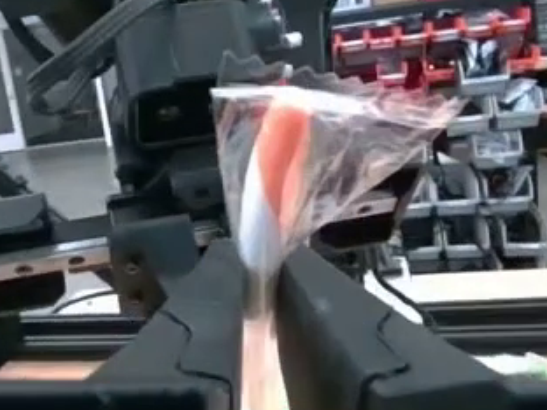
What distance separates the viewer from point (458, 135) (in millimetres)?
2057

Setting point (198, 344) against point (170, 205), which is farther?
point (170, 205)

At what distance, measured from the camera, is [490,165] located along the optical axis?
2.035m

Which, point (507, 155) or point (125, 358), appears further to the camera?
point (507, 155)

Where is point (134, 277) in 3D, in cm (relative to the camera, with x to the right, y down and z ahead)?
(-5.0, 2.6, 19.9)

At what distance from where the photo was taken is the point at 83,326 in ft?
2.065

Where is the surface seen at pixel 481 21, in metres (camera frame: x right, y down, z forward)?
(0.697, -0.626, 1.982)

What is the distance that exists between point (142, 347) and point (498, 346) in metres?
0.527

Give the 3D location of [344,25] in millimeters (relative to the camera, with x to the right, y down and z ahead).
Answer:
(265, -688, 2167)

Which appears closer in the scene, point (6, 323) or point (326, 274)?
point (326, 274)

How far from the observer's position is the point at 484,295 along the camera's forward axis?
622mm

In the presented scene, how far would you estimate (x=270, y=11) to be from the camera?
190 millimetres

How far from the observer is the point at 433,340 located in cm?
7.0

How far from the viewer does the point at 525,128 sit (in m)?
2.002

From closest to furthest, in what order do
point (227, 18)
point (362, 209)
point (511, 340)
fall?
point (227, 18) → point (362, 209) → point (511, 340)

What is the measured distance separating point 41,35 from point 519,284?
0.573m

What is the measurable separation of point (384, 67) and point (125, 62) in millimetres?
2093

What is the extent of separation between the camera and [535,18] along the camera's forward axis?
2027 mm

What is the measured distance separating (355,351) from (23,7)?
0.207 meters

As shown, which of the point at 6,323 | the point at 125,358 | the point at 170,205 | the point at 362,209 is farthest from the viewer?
the point at 6,323

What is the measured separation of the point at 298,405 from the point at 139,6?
5.87 inches

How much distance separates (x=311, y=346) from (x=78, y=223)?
0.158 meters

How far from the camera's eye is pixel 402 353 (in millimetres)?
66
